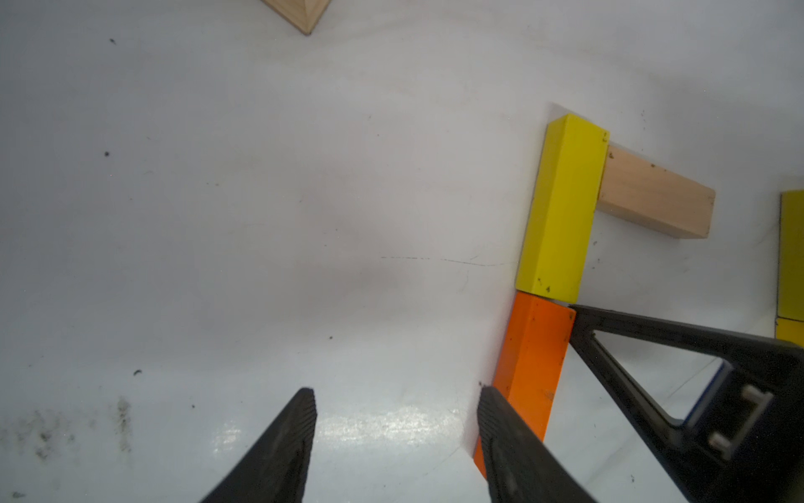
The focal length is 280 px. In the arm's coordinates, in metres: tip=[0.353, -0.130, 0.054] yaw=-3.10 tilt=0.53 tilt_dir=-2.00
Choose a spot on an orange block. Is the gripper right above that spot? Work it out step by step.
Orange block: pixel (540, 323)
Spot straight below the gripper: (375, 356)
Error right in the picture ≈ 0.082 m
Error up in the picture ≈ 0.013 m
Picture right, in the arm's axes = (cos(yaw), sin(yaw)) = (cos(-3.10), sin(-3.10)) = (-0.999, -0.042)
Picture up, in the arm's axes = (-sin(yaw), cos(yaw)) = (0.042, -0.999)
Move = error right · picture right + error up · picture up = 0.082 · (-0.999, -0.042) + 0.013 · (0.042, -0.999) = (-0.081, -0.016) m
Target = tip + move = (0.353, -0.130) + (-0.081, -0.016) = (0.272, -0.146) m
Distance to move = √((-0.081)² + (-0.016)²) = 0.083 m
Lined up (within 0.02 m)? 0.083 ≥ 0.02, so no
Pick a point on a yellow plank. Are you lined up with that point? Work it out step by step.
Yellow plank: pixel (576, 142)
Spot straight below the gripper: (375, 356)
Error right in the picture ≈ 0.101 m
Error up in the picture ≈ 0.099 m
Picture right, in the arm's axes = (cos(yaw), sin(yaw)) = (cos(-3.10), sin(-3.10)) = (-0.999, -0.042)
Picture up, in the arm's axes = (-sin(yaw), cos(yaw)) = (0.042, -0.999)
Move = error right · picture right + error up · picture up = 0.101 · (-0.999, -0.042) + 0.099 · (0.042, -0.999) = (-0.097, -0.103) m
Target = tip + move = (0.353, -0.130) + (-0.097, -0.103) = (0.256, -0.233) m
Distance to move = √((-0.097)² + (-0.103)²) = 0.141 m
Lined up (within 0.02 m)? 0.141 ≥ 0.02, so no
